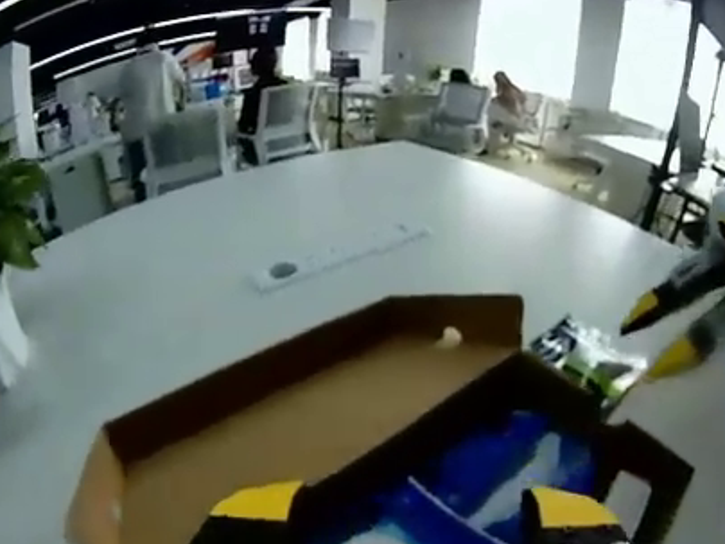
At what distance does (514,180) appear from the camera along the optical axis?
89.5 cm

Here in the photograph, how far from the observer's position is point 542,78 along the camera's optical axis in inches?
151.08

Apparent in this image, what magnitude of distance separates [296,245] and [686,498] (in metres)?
0.594

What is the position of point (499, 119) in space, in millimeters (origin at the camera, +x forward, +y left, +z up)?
(3661, -1408, 1677)

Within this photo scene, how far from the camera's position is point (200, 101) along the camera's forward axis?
4417 millimetres

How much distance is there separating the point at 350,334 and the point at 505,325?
0.485 feet

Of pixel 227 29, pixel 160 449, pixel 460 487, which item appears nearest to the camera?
pixel 460 487

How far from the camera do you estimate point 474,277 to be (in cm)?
49.6

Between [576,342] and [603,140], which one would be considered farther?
[603,140]

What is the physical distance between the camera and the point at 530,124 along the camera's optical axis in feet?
12.342

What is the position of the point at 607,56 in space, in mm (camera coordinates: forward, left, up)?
(3108, -2589, 2548)

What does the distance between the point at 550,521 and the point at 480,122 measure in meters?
3.136

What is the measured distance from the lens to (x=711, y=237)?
227 mm

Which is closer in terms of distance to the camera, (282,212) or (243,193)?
(282,212)

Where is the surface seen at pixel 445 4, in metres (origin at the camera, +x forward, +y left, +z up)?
(4.444, -1.025, 3.948)

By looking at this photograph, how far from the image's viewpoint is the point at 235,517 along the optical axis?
3.05 inches

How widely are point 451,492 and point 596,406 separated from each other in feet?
0.366

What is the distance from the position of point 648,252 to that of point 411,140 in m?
2.622

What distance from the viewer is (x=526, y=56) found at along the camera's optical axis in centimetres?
389.6

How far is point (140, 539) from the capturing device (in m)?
0.144

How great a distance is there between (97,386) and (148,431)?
153 mm

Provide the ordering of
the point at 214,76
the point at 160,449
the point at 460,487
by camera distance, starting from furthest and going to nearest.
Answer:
the point at 214,76 → the point at 160,449 → the point at 460,487

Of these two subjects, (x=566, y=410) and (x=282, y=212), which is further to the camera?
(x=282, y=212)
